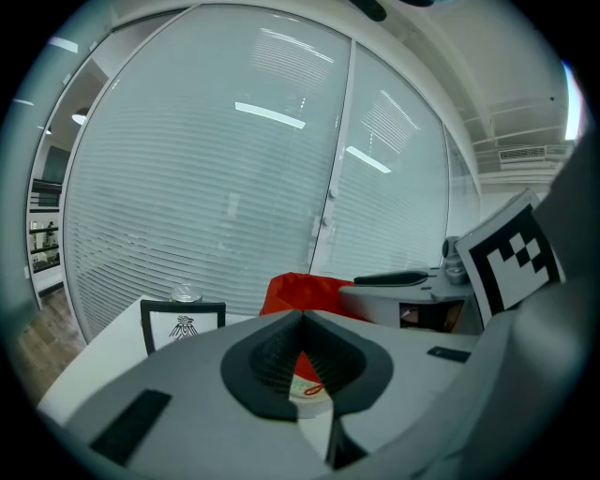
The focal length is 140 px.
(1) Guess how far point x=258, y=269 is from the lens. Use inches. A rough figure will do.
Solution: I'd say 16 inches.
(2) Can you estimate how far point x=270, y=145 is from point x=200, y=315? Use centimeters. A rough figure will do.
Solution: They're about 46 centimeters apart.
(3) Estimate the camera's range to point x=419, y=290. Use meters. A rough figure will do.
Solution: Depth: 0.10 meters.
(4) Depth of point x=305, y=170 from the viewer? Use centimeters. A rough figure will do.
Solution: I'd say 42 centimeters.
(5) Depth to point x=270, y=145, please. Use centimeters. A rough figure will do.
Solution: That's 37 centimeters.
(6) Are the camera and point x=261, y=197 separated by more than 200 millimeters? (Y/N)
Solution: Y
